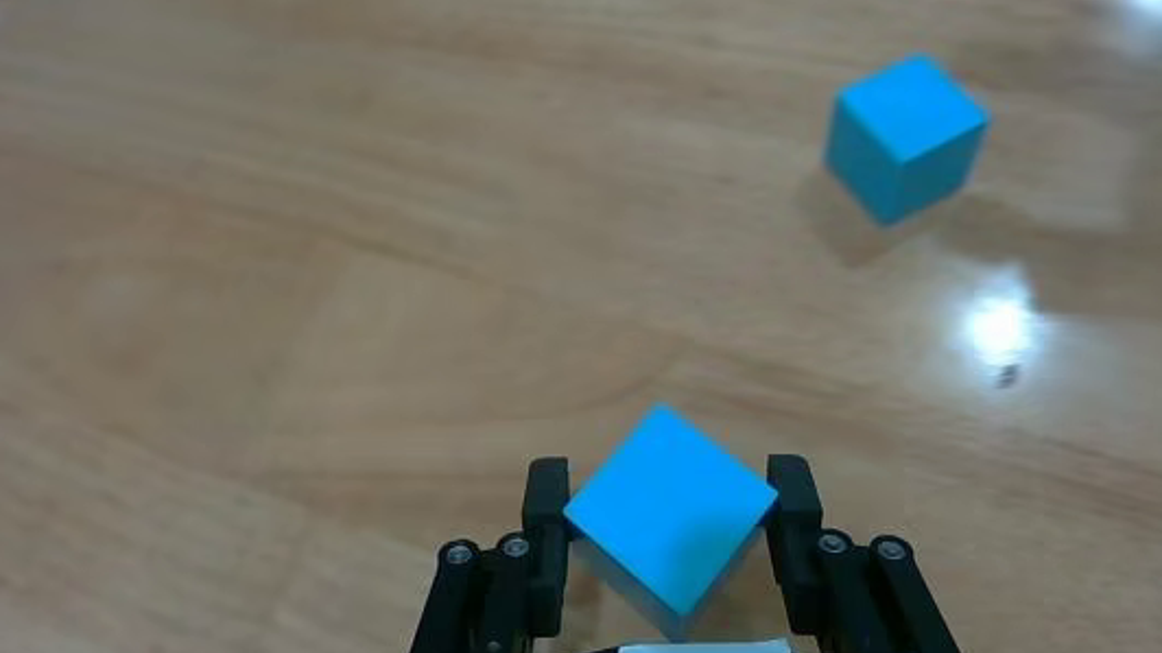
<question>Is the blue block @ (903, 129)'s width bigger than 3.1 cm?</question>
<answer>Yes.</answer>
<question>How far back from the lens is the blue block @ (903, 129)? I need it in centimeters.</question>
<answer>22.9 cm.</answer>
